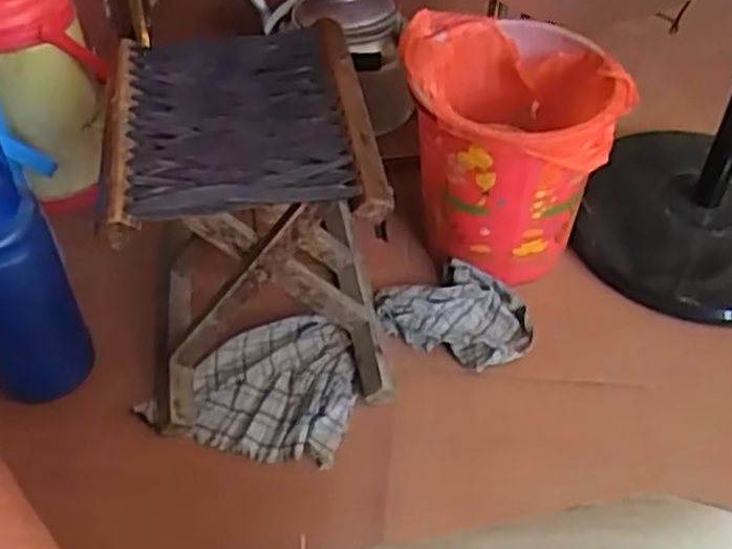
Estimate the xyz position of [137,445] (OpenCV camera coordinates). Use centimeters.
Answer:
(-24.6, 18.5, 92.7)

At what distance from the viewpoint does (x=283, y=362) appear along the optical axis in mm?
992

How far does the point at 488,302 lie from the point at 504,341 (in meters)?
0.06

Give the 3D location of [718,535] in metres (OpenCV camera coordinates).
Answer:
(0.148, 0.109, 0.350)

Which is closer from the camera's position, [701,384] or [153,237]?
[701,384]

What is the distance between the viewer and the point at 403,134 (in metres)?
1.23

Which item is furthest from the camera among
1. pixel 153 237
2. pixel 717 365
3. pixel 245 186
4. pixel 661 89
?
pixel 661 89

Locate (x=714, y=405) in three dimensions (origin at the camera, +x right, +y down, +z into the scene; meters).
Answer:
(0.389, 0.146, 0.928)

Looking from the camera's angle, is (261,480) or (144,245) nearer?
(261,480)

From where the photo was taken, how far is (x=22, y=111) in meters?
1.03

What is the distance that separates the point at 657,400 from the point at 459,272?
11.11 inches

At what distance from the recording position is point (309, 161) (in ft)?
2.55

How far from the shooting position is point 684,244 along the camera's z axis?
43.54 inches

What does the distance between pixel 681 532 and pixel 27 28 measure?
88.3 cm

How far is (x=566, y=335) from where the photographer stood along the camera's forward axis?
102.3 cm

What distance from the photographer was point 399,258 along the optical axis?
1113 mm

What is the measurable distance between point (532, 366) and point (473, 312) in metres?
0.10

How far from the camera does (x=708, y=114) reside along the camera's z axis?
1.44 meters

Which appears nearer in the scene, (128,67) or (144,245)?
(128,67)

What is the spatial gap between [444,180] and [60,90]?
482 mm

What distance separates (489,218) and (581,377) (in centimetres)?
21.4

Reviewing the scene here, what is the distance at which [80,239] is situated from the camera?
3.802 feet

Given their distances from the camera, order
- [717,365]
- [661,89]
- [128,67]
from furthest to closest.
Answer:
[661,89], [717,365], [128,67]
